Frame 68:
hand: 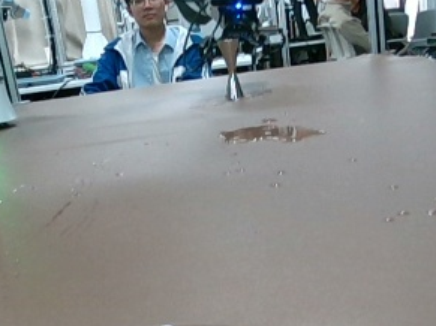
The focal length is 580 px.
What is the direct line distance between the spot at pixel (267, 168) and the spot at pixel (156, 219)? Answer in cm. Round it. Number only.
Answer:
15
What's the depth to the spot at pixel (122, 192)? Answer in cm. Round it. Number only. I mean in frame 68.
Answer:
56
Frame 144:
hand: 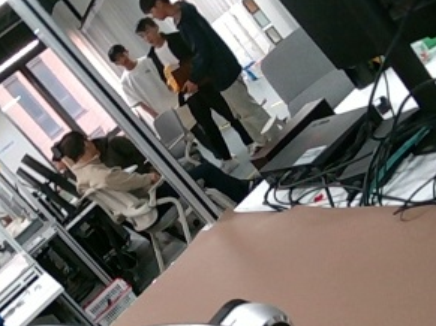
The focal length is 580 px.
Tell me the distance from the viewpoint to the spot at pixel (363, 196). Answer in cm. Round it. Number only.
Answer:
90
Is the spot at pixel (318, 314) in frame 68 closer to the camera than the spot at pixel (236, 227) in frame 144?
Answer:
Yes.
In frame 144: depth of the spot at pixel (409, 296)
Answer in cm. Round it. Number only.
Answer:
60
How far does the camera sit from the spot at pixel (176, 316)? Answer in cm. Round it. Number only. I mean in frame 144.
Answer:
103
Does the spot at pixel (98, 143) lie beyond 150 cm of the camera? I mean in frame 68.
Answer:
No.
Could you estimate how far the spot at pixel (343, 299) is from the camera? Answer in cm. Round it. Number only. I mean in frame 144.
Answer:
69
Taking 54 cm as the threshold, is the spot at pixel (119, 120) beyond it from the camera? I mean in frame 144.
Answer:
Yes.
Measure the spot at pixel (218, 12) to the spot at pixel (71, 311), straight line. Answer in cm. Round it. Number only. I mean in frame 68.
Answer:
91
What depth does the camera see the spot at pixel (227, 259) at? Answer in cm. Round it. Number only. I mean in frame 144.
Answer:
109
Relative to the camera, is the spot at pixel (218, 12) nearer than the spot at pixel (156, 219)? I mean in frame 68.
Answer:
No.
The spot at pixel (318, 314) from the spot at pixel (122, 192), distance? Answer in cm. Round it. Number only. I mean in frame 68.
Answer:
32
